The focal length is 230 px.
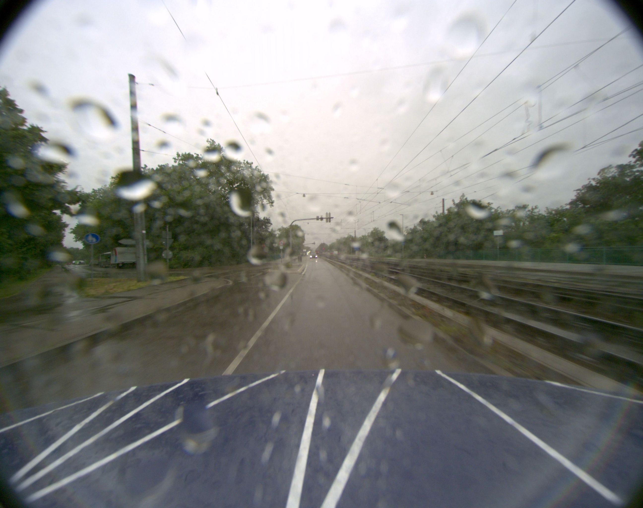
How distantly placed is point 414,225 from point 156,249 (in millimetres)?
51292

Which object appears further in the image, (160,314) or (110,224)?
(110,224)

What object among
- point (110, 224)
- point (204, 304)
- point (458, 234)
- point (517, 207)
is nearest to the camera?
point (204, 304)

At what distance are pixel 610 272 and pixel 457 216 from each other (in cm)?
2238

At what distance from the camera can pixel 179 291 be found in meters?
10.1

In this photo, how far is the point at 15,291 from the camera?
11261 mm

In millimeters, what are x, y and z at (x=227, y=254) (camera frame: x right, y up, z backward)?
(-13640, 351, -32339)

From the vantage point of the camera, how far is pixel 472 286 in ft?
27.2

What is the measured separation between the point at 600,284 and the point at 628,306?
13.1ft

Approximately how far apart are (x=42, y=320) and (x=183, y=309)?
319 cm

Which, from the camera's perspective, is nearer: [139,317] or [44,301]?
[139,317]

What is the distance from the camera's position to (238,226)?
38.1 meters

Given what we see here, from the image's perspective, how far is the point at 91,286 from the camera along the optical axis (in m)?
13.0

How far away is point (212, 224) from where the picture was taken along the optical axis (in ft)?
106

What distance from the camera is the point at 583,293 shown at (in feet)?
24.0

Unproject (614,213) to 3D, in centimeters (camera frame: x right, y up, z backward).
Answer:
(3487, 514, -2695)

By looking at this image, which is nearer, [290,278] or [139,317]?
[139,317]

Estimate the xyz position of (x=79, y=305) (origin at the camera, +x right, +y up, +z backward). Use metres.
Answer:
(-8.50, -1.70, -7.89)

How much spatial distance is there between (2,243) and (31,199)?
380 cm

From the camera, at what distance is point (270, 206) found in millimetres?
42247

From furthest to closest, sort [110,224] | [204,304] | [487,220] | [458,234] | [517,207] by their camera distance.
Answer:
[517,207]
[110,224]
[458,234]
[487,220]
[204,304]

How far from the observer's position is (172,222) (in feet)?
115

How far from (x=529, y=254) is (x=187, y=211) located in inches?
1825
